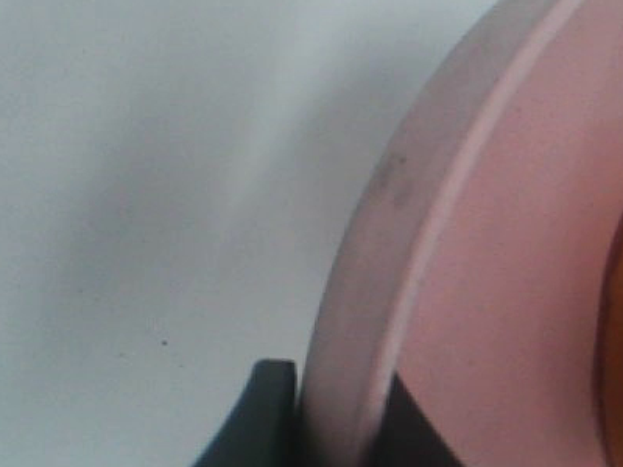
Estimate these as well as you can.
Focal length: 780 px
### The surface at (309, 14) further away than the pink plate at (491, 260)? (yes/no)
Yes

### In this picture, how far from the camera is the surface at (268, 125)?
235mm

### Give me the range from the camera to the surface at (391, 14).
256mm

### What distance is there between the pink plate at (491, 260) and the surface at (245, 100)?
111mm

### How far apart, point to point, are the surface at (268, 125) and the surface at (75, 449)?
106mm

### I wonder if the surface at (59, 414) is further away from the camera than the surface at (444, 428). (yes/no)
Yes

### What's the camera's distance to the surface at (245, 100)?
231mm

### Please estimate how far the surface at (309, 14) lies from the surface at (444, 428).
147mm

